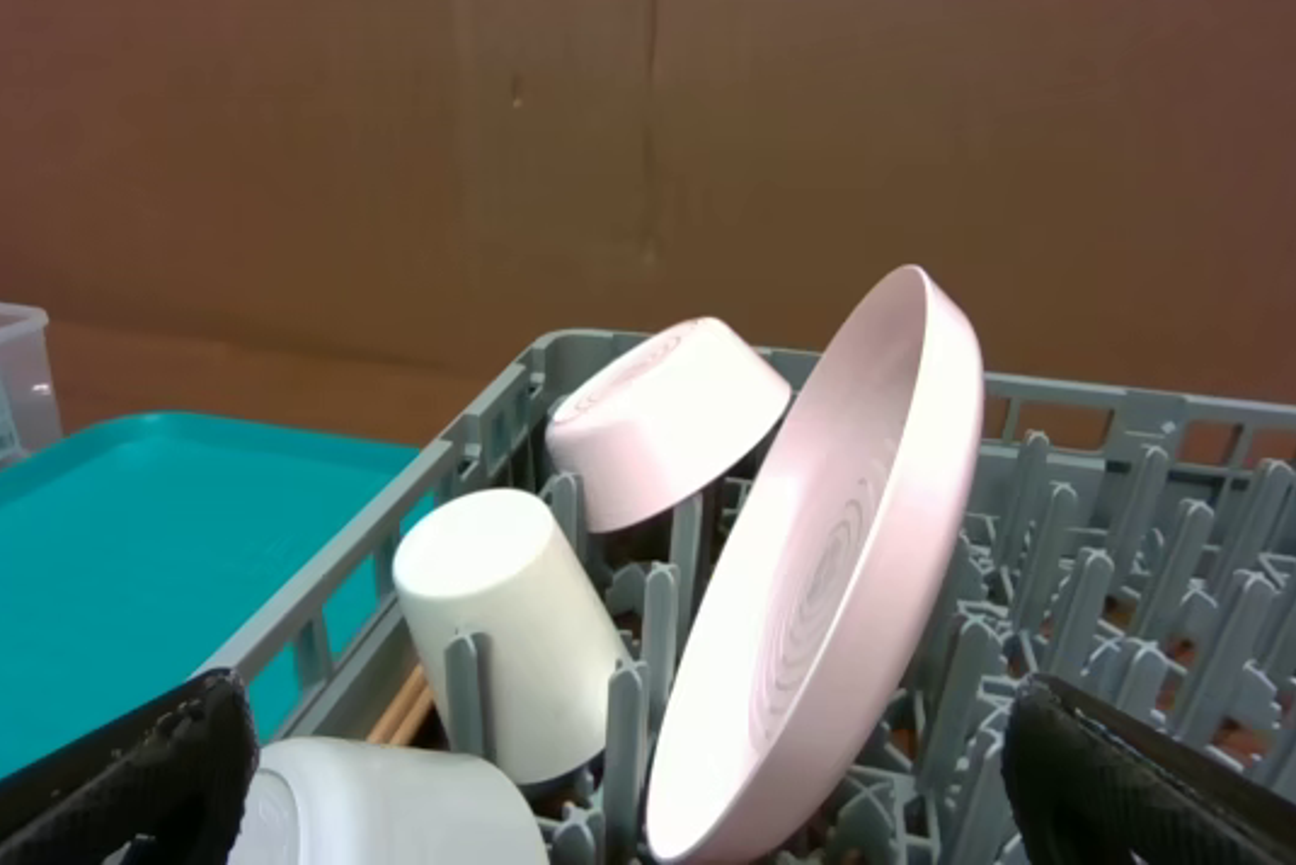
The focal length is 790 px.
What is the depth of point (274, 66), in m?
0.62
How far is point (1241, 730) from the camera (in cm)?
32.6
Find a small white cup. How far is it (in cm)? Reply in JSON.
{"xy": [490, 573], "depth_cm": 25.0}
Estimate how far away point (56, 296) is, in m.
0.80
